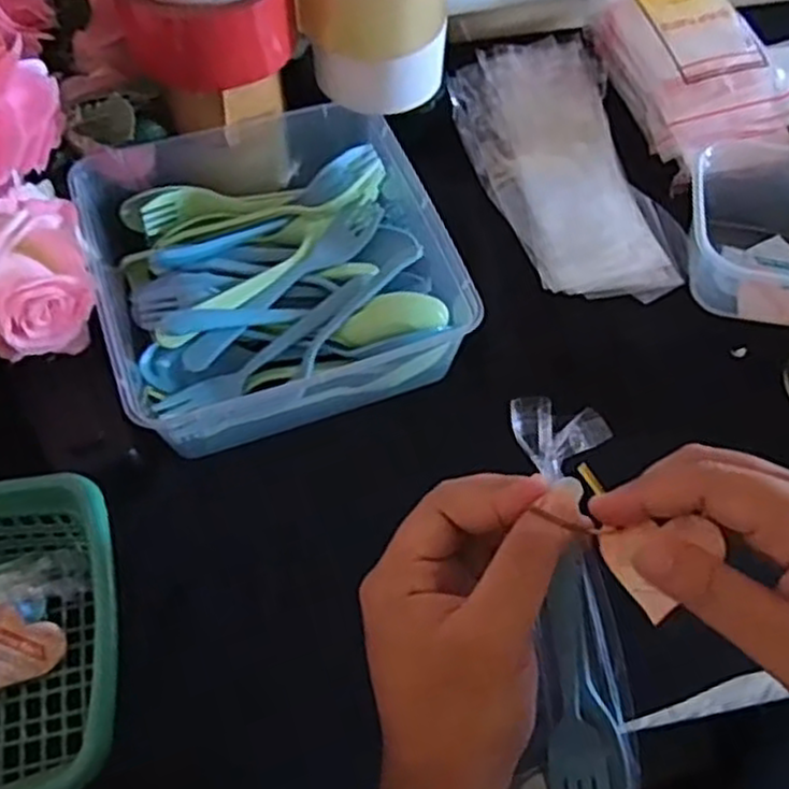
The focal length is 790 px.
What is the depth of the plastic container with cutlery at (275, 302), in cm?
49.1
